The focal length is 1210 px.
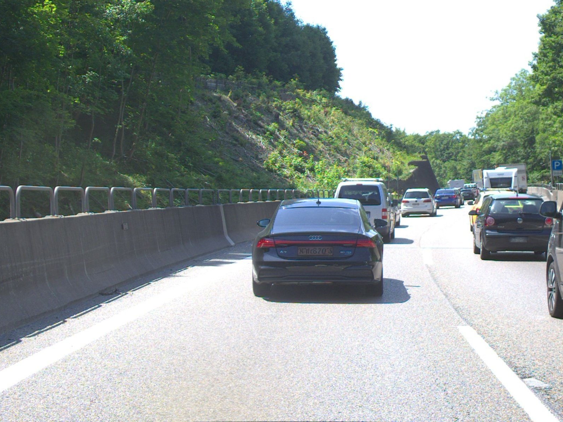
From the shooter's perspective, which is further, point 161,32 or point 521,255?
point 161,32

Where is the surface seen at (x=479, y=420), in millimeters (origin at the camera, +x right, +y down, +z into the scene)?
(1298, 1366, 7929)

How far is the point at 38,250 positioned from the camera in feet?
47.5

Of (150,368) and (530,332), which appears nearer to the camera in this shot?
(150,368)

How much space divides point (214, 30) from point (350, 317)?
65986mm

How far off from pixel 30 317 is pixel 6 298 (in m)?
0.42

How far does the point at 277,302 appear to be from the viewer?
643 inches

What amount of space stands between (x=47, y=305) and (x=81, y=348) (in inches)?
115

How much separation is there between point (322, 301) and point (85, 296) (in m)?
3.23

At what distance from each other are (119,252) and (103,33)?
5038 centimetres

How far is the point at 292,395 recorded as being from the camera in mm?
8849

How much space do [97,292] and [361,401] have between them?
8.58 metres

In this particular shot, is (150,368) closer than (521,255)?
Yes

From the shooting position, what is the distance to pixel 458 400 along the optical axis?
877 centimetres

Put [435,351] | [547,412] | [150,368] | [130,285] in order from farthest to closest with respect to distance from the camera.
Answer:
1. [130,285]
2. [435,351]
3. [150,368]
4. [547,412]

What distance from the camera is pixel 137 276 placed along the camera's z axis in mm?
19357

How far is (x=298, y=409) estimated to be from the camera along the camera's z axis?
8.25 metres

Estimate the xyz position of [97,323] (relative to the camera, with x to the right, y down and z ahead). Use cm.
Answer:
(-207, 126, 1360)

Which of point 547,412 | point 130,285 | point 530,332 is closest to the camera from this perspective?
point 547,412

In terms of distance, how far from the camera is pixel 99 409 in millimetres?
8271

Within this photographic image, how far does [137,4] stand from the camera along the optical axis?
6656 centimetres

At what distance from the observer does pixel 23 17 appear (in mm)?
48722

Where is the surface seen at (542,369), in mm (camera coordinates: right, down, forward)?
(2211, 1335, 10237)
